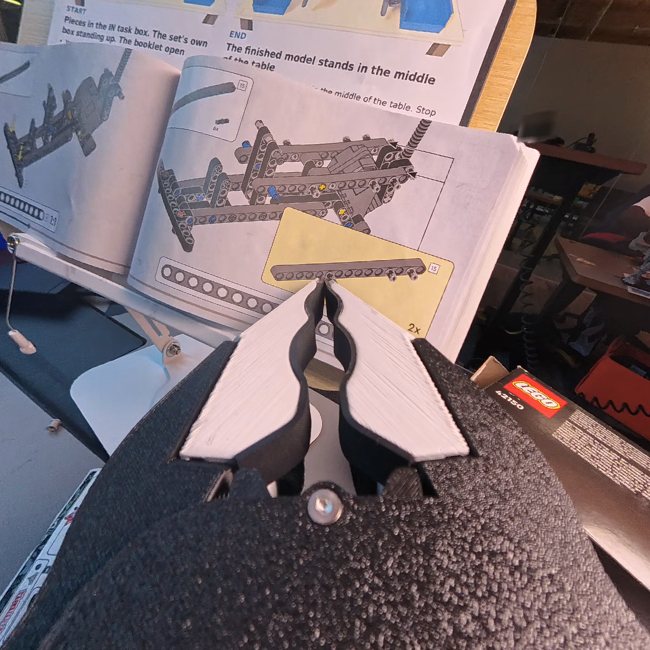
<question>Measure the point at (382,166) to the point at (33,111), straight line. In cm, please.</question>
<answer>Roughly 25.1cm</answer>
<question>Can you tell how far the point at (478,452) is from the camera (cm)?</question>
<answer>Roughly 6.5cm</answer>
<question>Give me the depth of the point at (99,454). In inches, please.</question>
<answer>Roughly 10.4in</answer>
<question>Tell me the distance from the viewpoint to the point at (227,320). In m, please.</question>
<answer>Roughly 0.161m</answer>
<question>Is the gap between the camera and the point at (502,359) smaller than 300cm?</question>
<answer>Yes</answer>
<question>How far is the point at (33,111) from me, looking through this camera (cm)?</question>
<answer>Roughly 20.7cm</answer>
